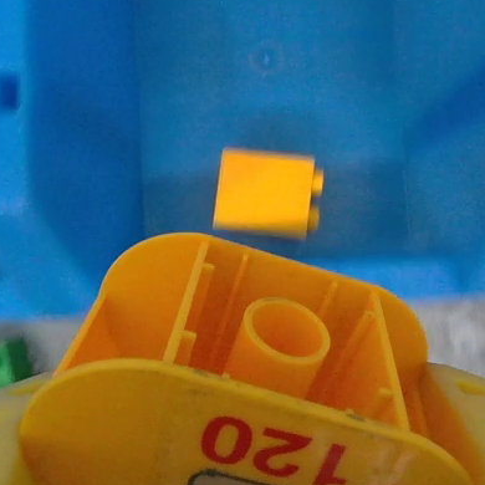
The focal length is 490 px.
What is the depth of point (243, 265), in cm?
8.4
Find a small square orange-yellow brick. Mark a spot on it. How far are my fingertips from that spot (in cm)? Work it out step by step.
Where the fingertips would meet: pixel (254, 394), depth ~ 9.3 cm
Small square orange-yellow brick: pixel (265, 188), depth ~ 19.7 cm
Ahead = object depth - fingertip depth = 19.7 - 9.3 = 10.4 cm
Right of the fingertips ~ 0.6 cm
Down from the fingertips ~ -4.4 cm
Distance = sqrt(ahead**2 + right**2 + down**2) = sqrt(10.4**2 + 0.6**2 + (-4.4)**2) = 11.3 cm
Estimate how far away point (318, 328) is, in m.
0.074
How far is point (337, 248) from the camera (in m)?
0.227
